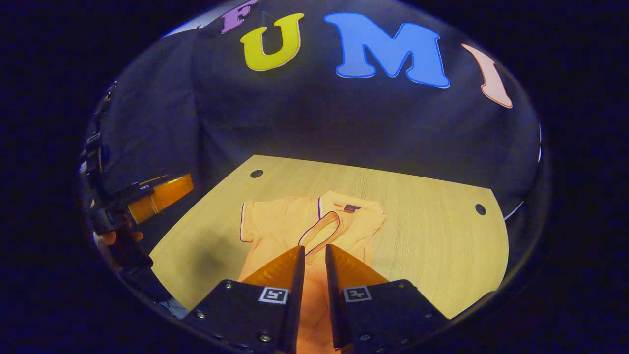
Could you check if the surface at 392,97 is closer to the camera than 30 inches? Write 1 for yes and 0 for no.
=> 1
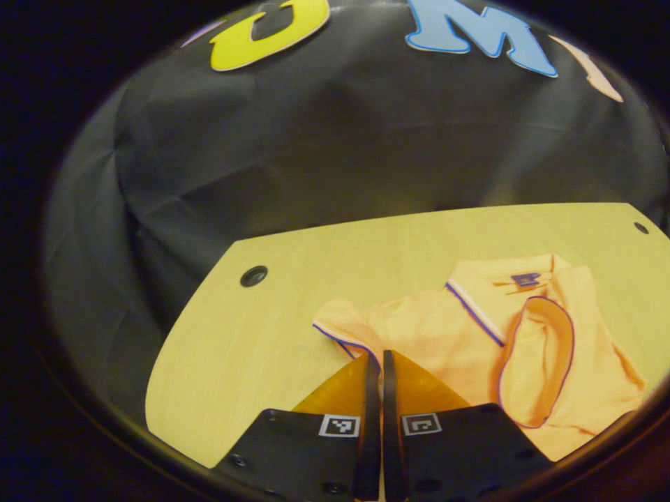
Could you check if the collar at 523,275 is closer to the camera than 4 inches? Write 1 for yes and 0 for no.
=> 0
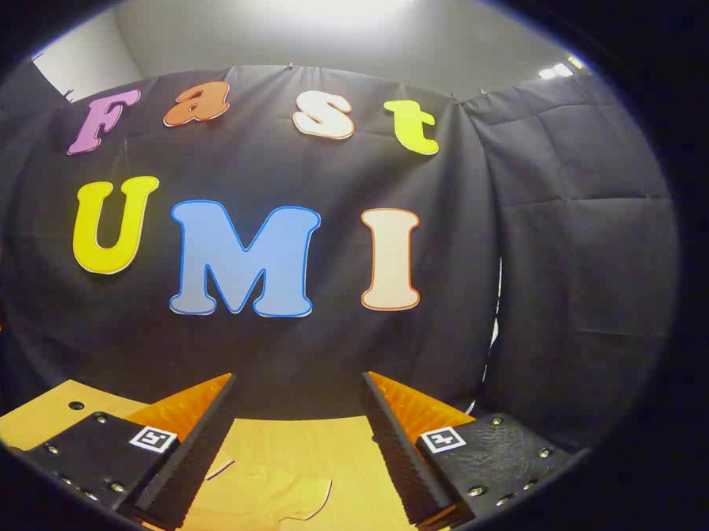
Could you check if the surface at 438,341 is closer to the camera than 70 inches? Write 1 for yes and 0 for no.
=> 1
